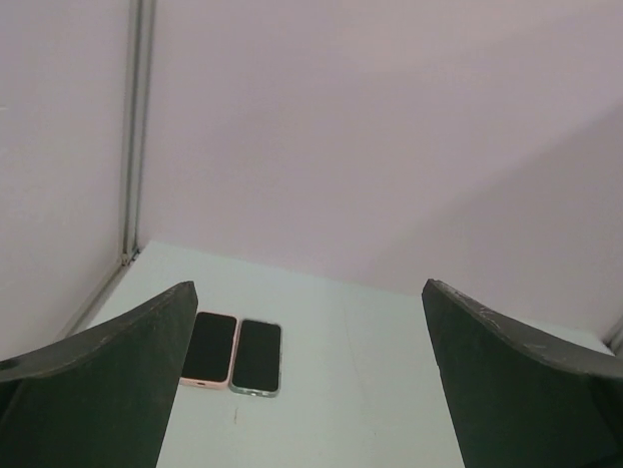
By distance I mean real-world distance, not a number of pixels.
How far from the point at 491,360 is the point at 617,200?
95.0 cm

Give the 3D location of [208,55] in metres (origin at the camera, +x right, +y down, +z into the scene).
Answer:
(-0.178, -0.309, 0.677)

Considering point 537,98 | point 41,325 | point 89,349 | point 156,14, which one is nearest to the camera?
point 89,349

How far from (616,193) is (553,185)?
142 millimetres

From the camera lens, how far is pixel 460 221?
2.731ft

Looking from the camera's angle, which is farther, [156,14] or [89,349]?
[156,14]

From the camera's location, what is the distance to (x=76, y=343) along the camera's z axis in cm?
8.8

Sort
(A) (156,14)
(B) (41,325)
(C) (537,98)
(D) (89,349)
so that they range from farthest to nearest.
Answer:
(C) (537,98)
(A) (156,14)
(B) (41,325)
(D) (89,349)

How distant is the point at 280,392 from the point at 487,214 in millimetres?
559

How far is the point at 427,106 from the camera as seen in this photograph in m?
0.723

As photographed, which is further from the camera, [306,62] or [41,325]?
[306,62]

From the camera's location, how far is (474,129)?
2.438ft

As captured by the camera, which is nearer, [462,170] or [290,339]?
[290,339]

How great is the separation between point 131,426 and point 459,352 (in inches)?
3.50

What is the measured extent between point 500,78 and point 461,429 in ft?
2.441

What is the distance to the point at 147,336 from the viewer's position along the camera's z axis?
10.5 centimetres

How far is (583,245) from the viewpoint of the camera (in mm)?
865

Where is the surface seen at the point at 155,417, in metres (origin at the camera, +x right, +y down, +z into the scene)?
(-0.044, 0.052, 0.110)

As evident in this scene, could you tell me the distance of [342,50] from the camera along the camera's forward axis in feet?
2.222

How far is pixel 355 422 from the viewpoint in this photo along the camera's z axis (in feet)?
1.863

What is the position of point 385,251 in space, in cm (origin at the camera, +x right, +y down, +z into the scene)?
(16.2, 3.7, 86.1)

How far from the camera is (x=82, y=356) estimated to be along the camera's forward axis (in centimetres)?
7.9

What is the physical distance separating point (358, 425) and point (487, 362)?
0.532 metres
